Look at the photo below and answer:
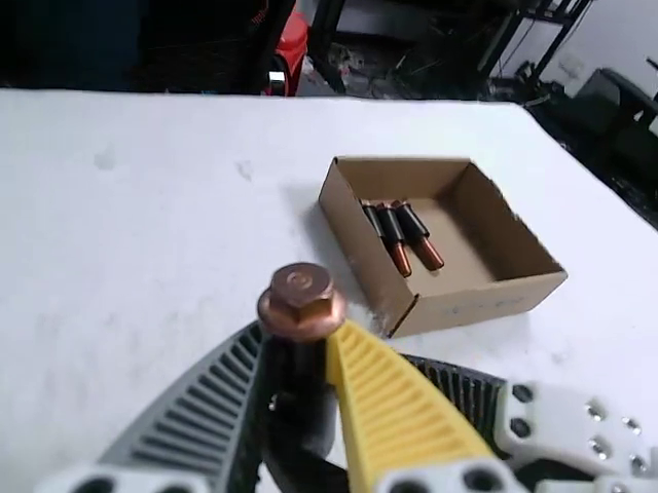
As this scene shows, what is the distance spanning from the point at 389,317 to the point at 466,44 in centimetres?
283.2

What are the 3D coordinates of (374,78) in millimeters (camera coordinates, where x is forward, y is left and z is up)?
(2552, -247, 926)

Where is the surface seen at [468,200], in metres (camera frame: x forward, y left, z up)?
(0.460, -0.137, 0.046)

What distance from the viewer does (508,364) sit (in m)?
0.347

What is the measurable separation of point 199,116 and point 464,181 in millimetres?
269

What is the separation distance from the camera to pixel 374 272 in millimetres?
336

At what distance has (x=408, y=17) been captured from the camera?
2.802 m

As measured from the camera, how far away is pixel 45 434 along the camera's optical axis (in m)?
0.228

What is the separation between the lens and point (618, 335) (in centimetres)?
41.2

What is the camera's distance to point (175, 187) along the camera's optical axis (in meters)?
0.376

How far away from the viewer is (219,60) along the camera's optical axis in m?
0.724

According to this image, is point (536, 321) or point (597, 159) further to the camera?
point (597, 159)

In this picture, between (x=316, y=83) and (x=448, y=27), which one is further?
(x=448, y=27)

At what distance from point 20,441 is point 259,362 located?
0.625 feet

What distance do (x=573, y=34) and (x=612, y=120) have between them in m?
1.408

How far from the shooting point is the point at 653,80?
240.8 centimetres

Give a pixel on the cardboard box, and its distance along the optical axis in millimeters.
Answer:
[483, 302], 341 millimeters

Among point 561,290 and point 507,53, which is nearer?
point 561,290
